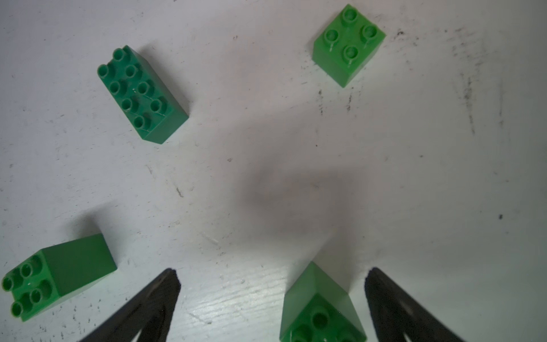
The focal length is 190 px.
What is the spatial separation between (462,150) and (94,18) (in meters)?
0.312

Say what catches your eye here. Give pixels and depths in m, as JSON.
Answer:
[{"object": "green square brick", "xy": [318, 298], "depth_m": 0.098}]

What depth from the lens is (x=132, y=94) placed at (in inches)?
5.62

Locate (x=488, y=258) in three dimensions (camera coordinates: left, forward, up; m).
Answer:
(-0.137, 0.122, -0.053)

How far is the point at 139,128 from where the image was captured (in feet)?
0.442

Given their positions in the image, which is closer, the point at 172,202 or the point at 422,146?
the point at 422,146

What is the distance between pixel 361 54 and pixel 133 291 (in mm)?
232

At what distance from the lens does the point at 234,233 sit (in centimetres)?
14.5

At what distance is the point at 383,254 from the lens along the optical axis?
5.13 inches

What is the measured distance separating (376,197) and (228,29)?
0.541 ft

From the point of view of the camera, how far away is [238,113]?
0.491ft

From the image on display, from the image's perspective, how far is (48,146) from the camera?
6.75 inches

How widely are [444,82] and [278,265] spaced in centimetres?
16.5

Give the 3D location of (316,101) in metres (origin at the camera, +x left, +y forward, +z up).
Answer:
(-0.033, 0.142, 0.046)

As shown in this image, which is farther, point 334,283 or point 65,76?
point 65,76

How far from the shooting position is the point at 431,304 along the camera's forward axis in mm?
125

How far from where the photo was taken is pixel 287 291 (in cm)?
13.7
